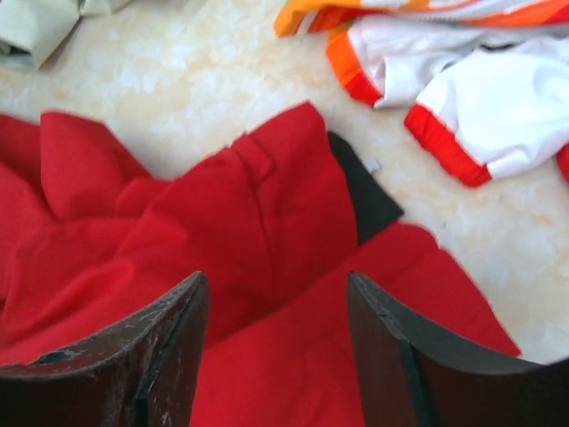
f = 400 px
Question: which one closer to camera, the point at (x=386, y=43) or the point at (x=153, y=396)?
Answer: point at (x=153, y=396)

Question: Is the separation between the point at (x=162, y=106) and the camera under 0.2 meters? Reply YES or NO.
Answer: NO

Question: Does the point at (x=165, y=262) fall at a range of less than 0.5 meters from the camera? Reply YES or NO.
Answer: YES

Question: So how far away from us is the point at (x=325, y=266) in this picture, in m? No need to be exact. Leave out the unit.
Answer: 0.28

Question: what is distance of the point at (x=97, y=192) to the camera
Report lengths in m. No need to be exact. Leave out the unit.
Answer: 0.29

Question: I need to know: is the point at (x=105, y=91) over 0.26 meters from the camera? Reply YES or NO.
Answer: YES

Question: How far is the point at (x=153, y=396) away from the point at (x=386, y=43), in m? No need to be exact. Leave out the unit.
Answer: 0.31

